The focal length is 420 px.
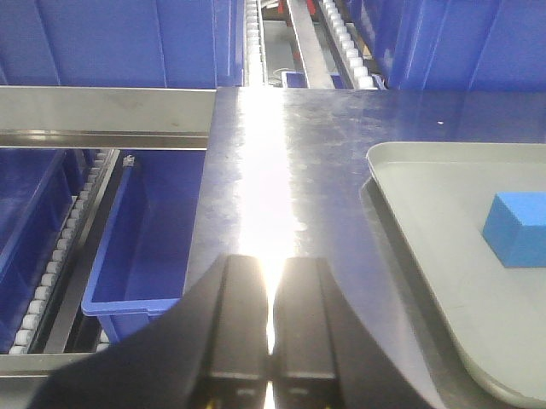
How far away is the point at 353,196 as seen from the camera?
1.133ft

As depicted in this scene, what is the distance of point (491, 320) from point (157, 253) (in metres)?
0.88

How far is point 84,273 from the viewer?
1.01 meters

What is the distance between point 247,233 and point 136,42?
33.4 centimetres

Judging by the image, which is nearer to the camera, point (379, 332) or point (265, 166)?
point (379, 332)

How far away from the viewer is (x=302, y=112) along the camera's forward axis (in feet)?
1.60

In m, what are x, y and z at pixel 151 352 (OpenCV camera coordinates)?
(-0.019, 0.029, 0.074)

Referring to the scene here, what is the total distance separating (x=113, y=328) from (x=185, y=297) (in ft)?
2.51

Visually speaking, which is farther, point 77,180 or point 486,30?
point 77,180

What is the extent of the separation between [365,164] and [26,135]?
47.7 centimetres

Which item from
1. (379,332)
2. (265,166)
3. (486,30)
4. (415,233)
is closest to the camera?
(379,332)

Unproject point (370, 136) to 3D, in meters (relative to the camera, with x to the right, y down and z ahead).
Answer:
(0.111, -0.052, 0.440)

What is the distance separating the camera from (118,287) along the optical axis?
0.89 m

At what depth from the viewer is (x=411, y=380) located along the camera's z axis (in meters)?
0.21

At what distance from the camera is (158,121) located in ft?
1.93

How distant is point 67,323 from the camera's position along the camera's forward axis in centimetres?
88.3

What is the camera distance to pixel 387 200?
1.036ft

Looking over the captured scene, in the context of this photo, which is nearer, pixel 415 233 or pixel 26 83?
pixel 415 233

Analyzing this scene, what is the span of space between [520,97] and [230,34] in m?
0.38

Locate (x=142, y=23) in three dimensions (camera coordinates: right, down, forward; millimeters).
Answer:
(-143, -194, 504)

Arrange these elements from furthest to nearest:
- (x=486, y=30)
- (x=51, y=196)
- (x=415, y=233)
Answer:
(x=51, y=196) > (x=486, y=30) > (x=415, y=233)

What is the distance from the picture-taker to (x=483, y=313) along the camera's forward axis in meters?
0.24

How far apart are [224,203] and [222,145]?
0.10 m
